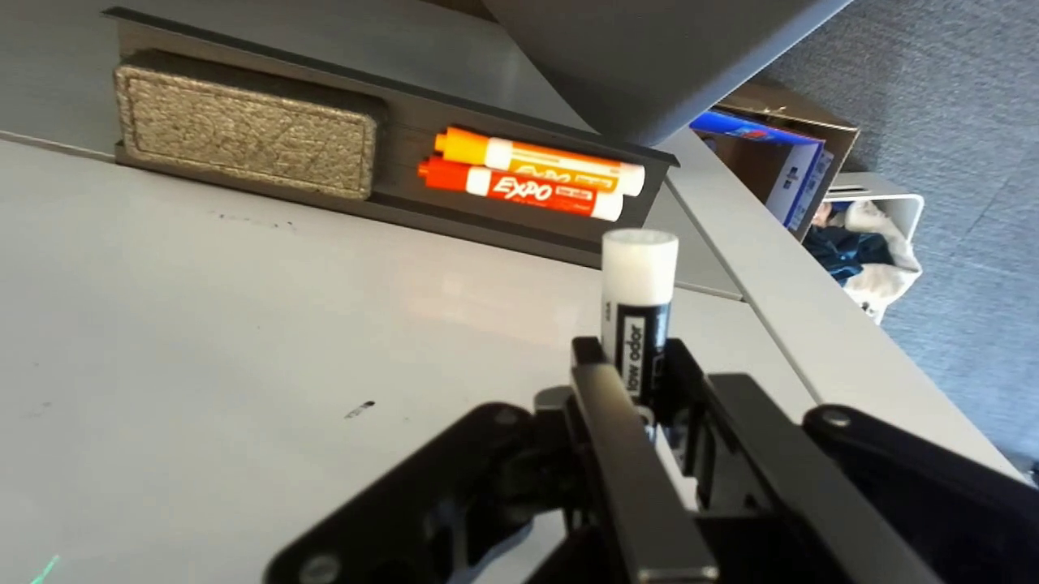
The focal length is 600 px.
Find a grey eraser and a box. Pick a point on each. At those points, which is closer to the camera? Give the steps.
Grey eraser: at (248, 130), depth ≈ 30.7 cm
Box: at (780, 155), depth ≈ 111.9 cm
Compare the depths: 30.7 < 111.9
Answer: grey eraser
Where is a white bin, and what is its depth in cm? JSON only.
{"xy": [881, 236], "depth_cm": 131.2}
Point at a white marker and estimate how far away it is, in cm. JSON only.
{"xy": [639, 276], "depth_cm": 14.3}
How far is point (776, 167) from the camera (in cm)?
113.1
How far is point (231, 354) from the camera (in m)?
0.23
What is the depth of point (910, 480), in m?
0.10
